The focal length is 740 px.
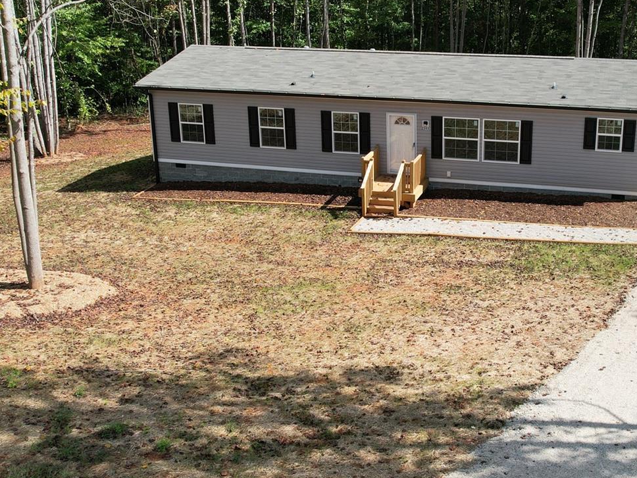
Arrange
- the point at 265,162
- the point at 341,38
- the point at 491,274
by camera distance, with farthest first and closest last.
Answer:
the point at 341,38 → the point at 265,162 → the point at 491,274

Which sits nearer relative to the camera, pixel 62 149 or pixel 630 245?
pixel 630 245

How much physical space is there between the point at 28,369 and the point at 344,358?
412cm

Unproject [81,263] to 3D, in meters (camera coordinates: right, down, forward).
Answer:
(-4.72, 0.48, 15.67)

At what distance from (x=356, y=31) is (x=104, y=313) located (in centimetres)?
3195

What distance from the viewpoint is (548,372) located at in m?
9.81

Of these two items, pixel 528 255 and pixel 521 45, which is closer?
pixel 528 255

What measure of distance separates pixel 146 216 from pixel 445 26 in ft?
96.4

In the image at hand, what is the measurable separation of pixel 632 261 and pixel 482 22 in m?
31.8

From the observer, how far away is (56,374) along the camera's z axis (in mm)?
10096

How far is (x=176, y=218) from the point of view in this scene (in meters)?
18.6

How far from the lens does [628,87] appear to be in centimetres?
1783

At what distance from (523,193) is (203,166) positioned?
29.5 ft

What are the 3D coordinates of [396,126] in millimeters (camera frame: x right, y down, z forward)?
(2065, -2964, 19180)

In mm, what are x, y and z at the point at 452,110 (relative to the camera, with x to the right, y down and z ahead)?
(3428, -3287, 18494)

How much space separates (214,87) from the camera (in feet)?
66.2

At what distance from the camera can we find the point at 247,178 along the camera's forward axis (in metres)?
21.1

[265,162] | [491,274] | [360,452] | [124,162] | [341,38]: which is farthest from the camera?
[341,38]

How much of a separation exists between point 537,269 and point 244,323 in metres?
5.76

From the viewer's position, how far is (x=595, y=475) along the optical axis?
289 inches

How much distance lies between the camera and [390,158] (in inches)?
765

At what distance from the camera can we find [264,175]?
20892 mm

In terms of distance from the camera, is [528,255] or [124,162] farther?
[124,162]
